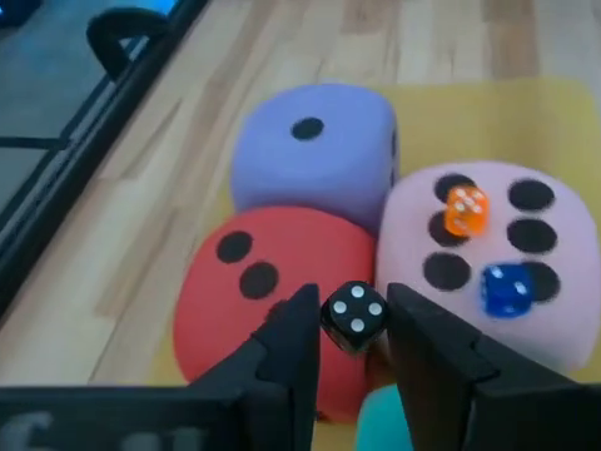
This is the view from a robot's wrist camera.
Which one is farther, camera-wise: the surface at (466, 293) or the surface at (428, 312)?
surface at (466, 293)
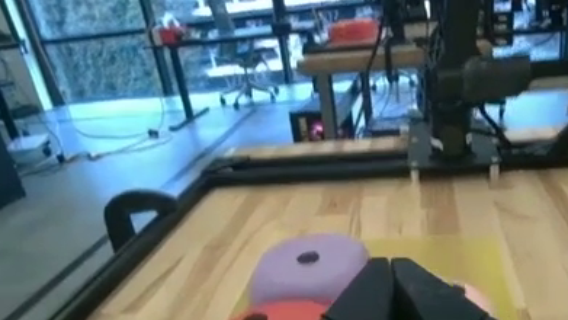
Which one is farther, camera-wise: the surface at (42, 140) or the surface at (483, 152)?
surface at (42, 140)
